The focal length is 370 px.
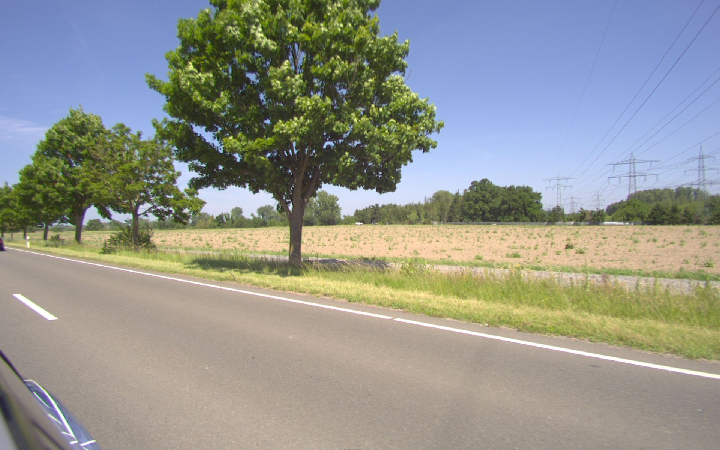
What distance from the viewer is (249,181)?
1582 centimetres

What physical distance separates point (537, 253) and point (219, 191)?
19183 mm

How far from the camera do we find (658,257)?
64.2 feet

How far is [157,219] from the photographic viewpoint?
86.9 ft

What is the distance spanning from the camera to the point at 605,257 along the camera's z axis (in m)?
20.1

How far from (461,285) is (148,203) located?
22.4 meters

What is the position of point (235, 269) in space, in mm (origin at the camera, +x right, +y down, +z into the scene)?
(-4380, 1639, 13770)

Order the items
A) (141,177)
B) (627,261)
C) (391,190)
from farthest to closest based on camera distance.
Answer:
(141,177)
(627,261)
(391,190)

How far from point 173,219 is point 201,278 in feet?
54.5

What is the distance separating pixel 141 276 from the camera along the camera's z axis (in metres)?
12.3

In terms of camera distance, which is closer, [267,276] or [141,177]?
[267,276]

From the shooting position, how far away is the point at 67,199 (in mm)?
31309

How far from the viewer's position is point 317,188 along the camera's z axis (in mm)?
13887

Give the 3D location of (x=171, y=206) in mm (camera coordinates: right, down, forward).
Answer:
(-12821, -1193, 26203)

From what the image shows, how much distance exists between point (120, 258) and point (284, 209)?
1288 cm

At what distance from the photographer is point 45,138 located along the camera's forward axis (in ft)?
107

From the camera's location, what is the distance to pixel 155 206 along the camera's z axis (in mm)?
24620

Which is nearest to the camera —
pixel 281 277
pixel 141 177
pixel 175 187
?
pixel 281 277

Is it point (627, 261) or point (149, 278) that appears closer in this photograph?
point (149, 278)

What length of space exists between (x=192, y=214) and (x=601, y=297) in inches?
942

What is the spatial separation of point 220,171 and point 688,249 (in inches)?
1085

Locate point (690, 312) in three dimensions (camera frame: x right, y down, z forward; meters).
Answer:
(5.19, 1.33, 5.79)

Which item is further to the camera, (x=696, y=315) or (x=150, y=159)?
(x=150, y=159)
